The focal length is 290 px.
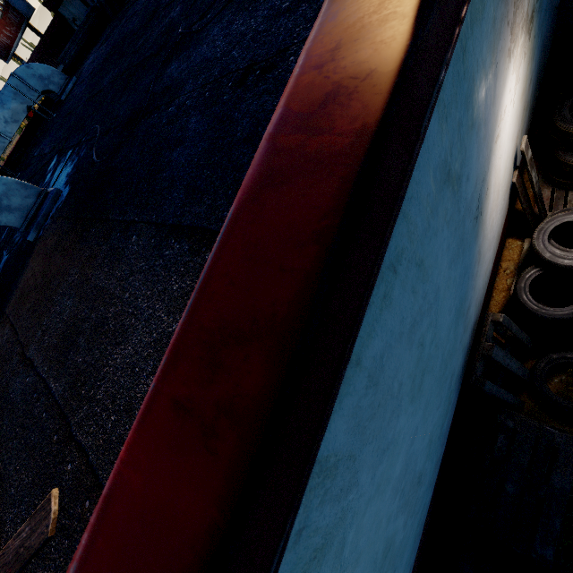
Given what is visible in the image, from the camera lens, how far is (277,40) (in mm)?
1275

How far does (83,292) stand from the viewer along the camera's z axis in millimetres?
1471

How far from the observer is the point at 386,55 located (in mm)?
604

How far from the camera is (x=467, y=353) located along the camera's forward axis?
10.1 feet

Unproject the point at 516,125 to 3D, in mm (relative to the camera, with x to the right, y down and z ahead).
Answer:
(2139, -1497, 2668)

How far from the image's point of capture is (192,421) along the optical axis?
537 mm

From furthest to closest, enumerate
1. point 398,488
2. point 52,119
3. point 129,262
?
point 52,119, point 398,488, point 129,262

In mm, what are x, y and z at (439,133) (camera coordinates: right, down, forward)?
(559, -559, 1050)

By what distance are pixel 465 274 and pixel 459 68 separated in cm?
134

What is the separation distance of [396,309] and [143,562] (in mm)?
933

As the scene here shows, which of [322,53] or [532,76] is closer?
[322,53]

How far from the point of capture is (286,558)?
2.44 feet

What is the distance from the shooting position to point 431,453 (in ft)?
7.75

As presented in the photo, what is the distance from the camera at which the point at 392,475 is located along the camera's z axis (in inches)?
58.1

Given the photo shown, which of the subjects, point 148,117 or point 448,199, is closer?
point 448,199

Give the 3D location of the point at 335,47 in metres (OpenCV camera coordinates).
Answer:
(0.12, -0.60, 0.72)

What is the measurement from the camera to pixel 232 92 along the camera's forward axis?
4.40ft

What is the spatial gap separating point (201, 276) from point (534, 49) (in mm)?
3840

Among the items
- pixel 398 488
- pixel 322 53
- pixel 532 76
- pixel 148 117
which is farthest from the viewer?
pixel 532 76

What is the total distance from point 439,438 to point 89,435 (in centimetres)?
272

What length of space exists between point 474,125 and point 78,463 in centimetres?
220

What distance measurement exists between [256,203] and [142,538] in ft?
2.24
